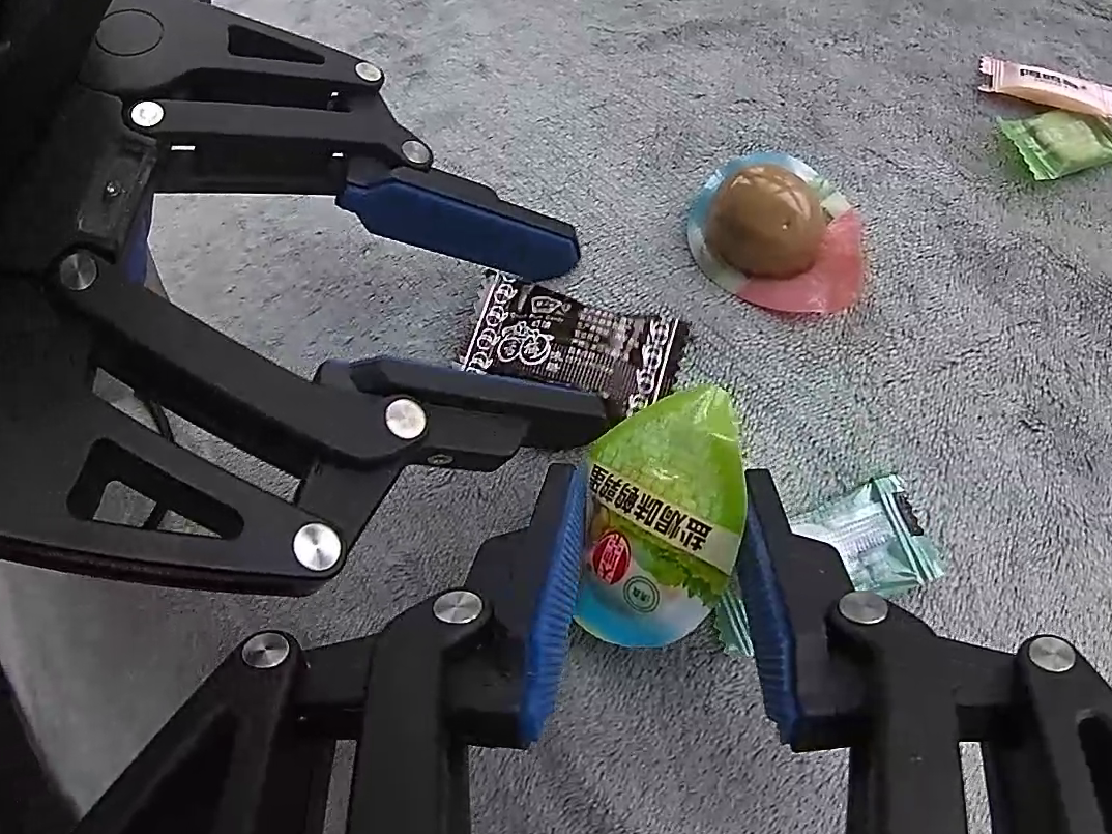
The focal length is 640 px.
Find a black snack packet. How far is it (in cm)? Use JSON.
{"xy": [575, 344], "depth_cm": 14.2}
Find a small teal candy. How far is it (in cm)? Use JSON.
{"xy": [871, 536], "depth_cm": 11.7}
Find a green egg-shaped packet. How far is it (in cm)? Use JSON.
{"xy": [664, 520], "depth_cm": 10.5}
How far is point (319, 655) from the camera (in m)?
0.069
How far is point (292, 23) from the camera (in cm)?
25.8
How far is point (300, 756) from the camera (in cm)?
5.4
